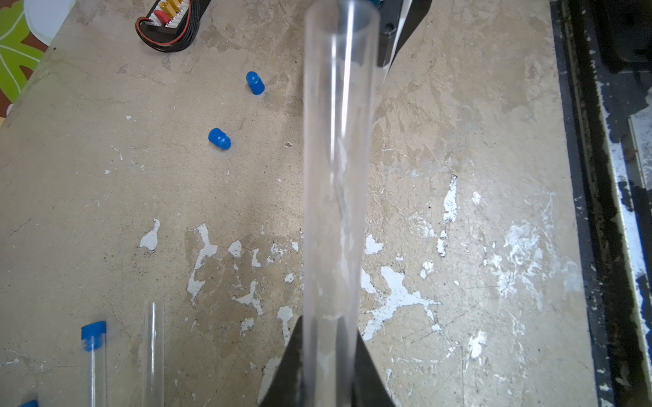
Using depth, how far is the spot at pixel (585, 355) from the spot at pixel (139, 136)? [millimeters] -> 459
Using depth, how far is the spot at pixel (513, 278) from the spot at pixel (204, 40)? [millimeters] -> 426
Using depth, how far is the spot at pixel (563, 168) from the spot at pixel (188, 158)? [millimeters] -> 363
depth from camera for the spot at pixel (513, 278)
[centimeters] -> 17.5
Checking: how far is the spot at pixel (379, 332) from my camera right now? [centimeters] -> 18.0
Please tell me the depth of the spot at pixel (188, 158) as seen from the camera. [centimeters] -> 25.9
